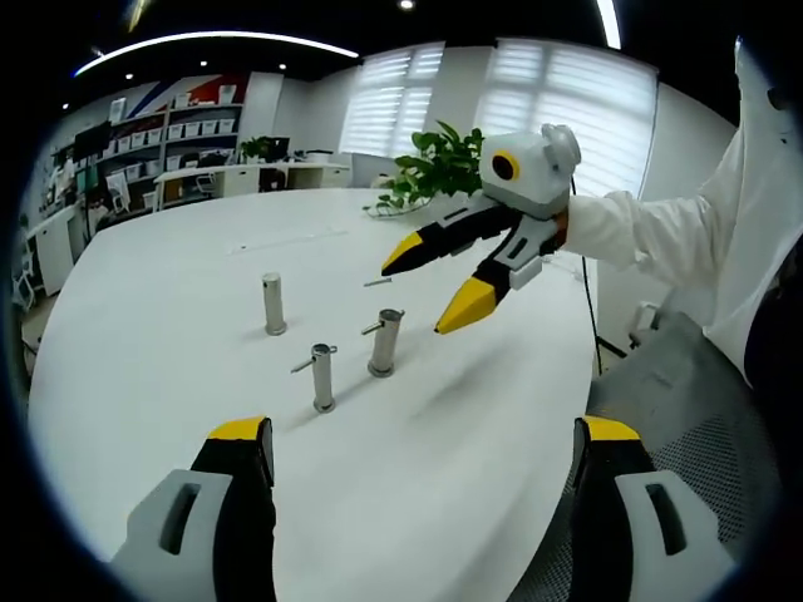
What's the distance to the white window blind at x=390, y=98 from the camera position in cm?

282.0 centimetres

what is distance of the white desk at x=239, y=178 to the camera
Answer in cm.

204.6 centimetres

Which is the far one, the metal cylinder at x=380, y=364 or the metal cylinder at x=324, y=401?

the metal cylinder at x=380, y=364

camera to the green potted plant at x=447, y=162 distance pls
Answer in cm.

73.9 centimetres

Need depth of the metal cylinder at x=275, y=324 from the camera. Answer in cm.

25.5 centimetres

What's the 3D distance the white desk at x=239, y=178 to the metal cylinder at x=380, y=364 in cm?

289.7 centimetres

